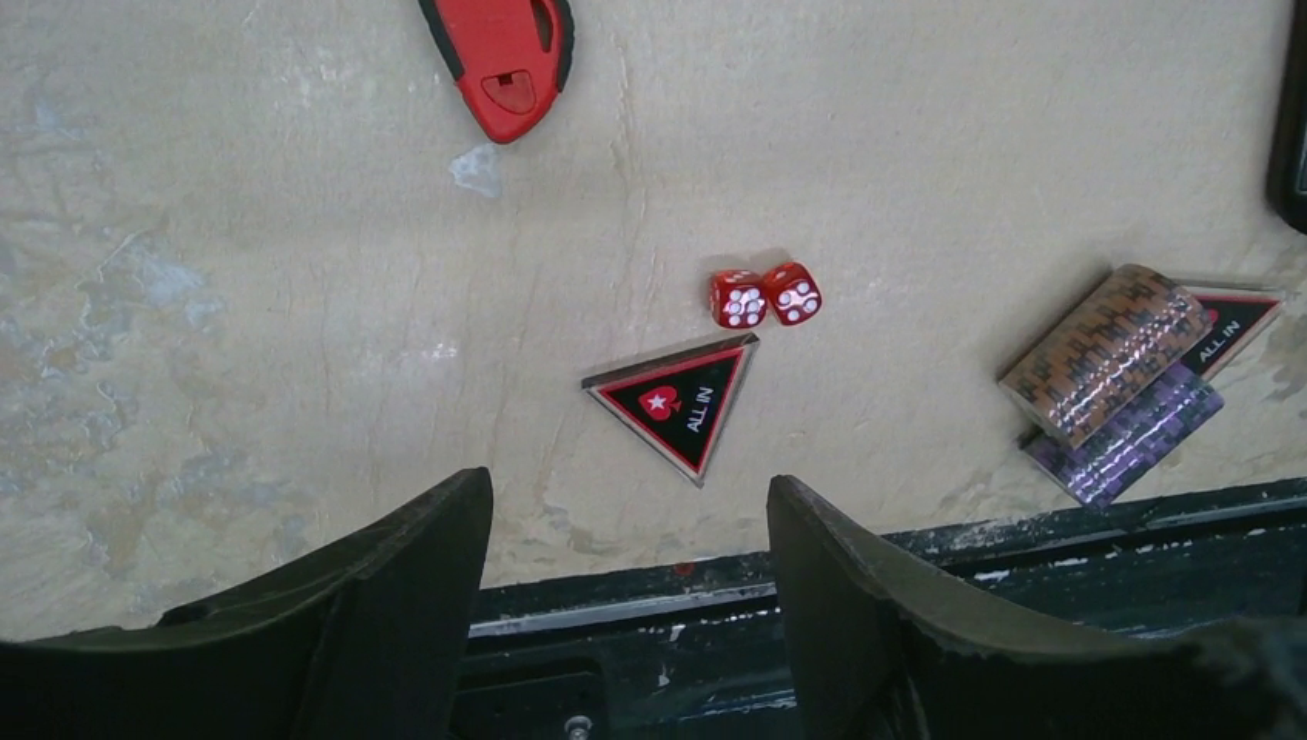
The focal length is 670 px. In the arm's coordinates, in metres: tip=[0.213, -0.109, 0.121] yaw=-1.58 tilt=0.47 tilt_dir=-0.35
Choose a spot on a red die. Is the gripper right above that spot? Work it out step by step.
Red die: at (791, 292)
Going straight down, the gripper lands at: (591, 320)
Error right in the image ~ 0.072 m
Error up in the image ~ 0.014 m
Image right, in the arm's axes = (cos(yaw), sin(yaw)) = (cos(-1.58), sin(-1.58)) = (-0.009, -1.000)
Image up, in the arm's axes = (-sin(yaw), cos(yaw)) = (1.000, -0.009)
Move = error right * image right + error up * image up = 0.072 * (-0.009, -1.000) + 0.014 * (1.000, -0.009) = (0.013, -0.072) m
Target = tip + move = (0.213, -0.109) + (0.013, -0.072) = (0.226, -0.181) m
Length of the move = sqrt(0.013**2 + (-0.072)**2) = 0.073 m
Lined up (within 0.02 m)? 0.073 >= 0.02, so no
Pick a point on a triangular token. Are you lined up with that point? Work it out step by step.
Triangular token: at (669, 396)
Going straight down, the gripper lands at: (591, 320)
Error right in the image ~ 0.029 m
Error up in the image ~ -0.032 m
Image right, in the arm's axes = (cos(yaw), sin(yaw)) = (cos(-1.58), sin(-1.58)) = (-0.009, -1.000)
Image up, in the arm's axes = (-sin(yaw), cos(yaw)) = (1.000, -0.009)
Move = error right * image right + error up * image up = 0.029 * (-0.009, -1.000) + (-0.032) * (1.000, -0.009) = (-0.032, -0.029) m
Target = tip + move = (0.213, -0.109) + (-0.032, -0.029) = (0.181, -0.138) m
Length of the move = sqrt((-0.032)**2 + (-0.029)**2) = 0.043 m
Lined up (within 0.02 m)? 0.043 >= 0.02, so no
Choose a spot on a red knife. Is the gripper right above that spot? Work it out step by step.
Red knife: at (501, 37)
Going straight down, the gripper lands at: (591, 320)
Error right in the image ~ -0.025 m
Error up in the image ~ 0.095 m
Image right, in the arm's axes = (cos(yaw), sin(yaw)) = (cos(-1.58), sin(-1.58)) = (-0.009, -1.000)
Image up, in the arm's axes = (-sin(yaw), cos(yaw)) = (1.000, -0.009)
Move = error right * image right + error up * image up = -0.025 * (-0.009, -1.000) + 0.095 * (1.000, -0.009) = (0.095, 0.024) m
Target = tip + move = (0.213, -0.109) + (0.095, 0.024) = (0.308, -0.085) m
Length of the move = sqrt(0.095**2 + 0.024**2) = 0.098 m
Lined up (within 0.02 m)? 0.098 >= 0.02, so no
